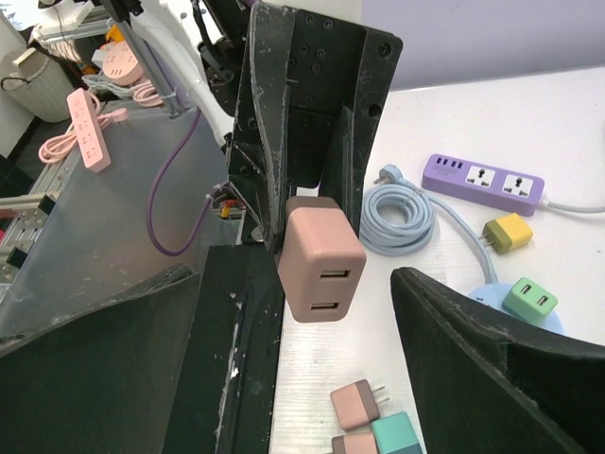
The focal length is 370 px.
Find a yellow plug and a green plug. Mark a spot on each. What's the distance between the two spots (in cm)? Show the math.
Yellow plug: pixel (507, 232), depth ≈ 47.4 cm
Green plug: pixel (527, 300), depth ≈ 37.8 cm
Gap across the image ≈ 7.5 cm
Depth gap = 47.4 - 37.8 = 9.6 cm
Distance = √(gap across the image² + depth gap²) = √(7.5² + 9.6²) = 12.2 cm
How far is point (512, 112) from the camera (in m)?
0.62
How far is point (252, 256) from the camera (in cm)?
56.5
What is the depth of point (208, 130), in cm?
76.8
